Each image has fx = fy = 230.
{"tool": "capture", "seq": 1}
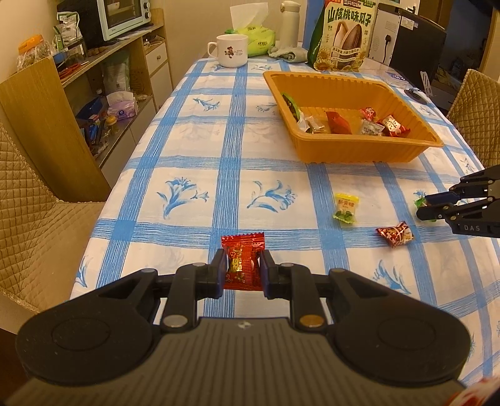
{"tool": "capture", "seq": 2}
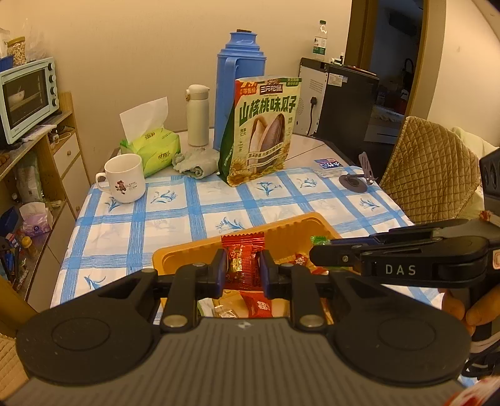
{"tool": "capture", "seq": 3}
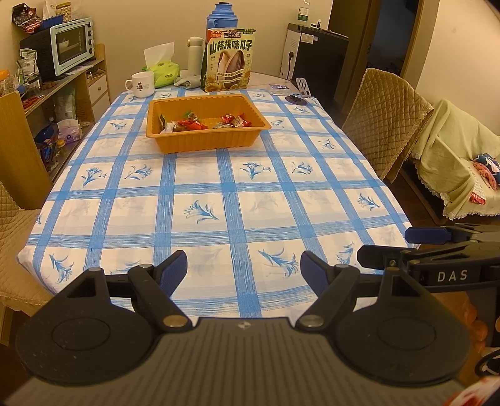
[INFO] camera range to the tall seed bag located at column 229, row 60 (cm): 74.2
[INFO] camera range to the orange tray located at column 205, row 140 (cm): 49.8
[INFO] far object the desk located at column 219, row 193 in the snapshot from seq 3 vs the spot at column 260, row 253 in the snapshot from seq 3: desk located at column 219, row 193 in the snapshot from seq 3
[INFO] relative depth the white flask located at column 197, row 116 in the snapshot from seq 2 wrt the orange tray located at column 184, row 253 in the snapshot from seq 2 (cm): 34.1
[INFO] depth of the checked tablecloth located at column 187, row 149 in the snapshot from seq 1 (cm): 33.4
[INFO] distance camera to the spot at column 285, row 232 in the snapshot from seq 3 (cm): 38.7
